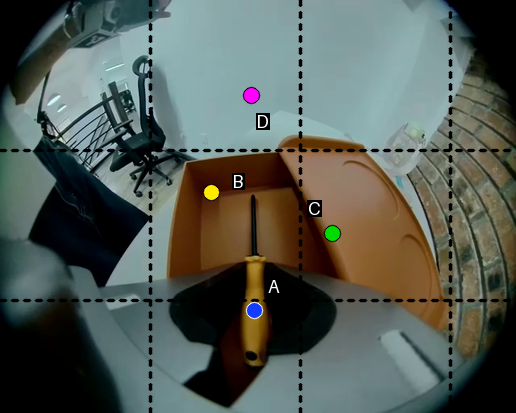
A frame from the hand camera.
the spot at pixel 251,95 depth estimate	21.4 inches
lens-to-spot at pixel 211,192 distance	6.3 inches
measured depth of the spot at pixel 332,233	2.9 inches
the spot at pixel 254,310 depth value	3.5 inches
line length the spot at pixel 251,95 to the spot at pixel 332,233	31.0 inches
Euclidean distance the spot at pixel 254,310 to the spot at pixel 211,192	5.8 inches
